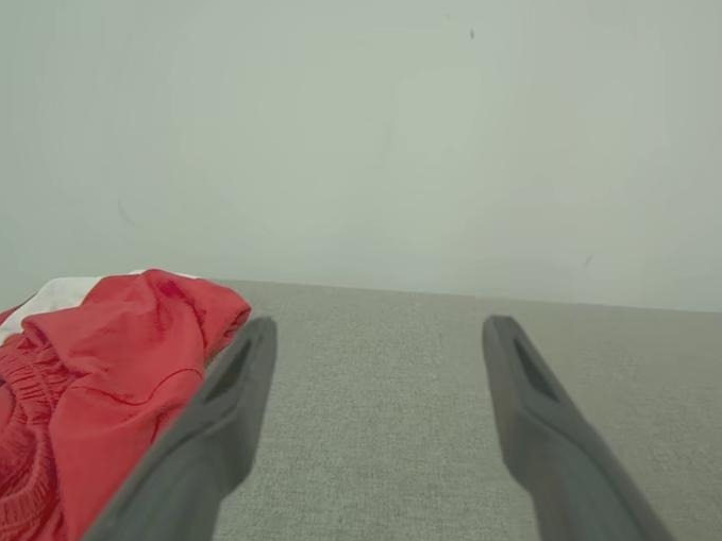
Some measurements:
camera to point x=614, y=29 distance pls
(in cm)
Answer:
The depth is 56.6 cm.
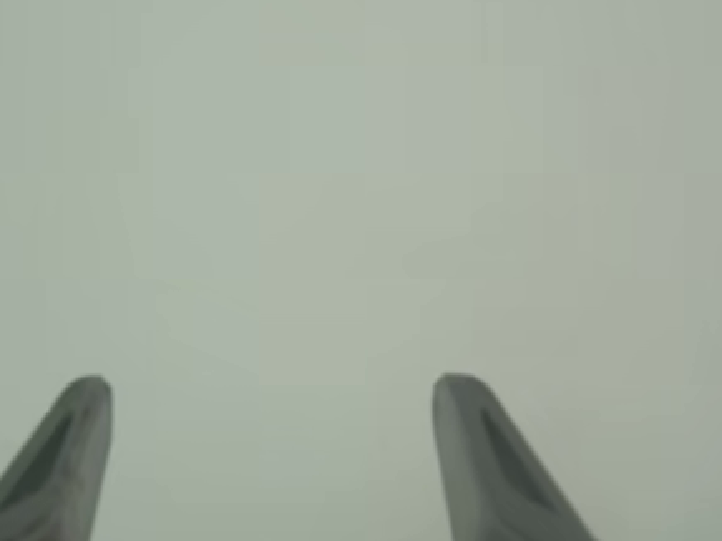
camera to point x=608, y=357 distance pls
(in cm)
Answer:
The depth is 57.8 cm.
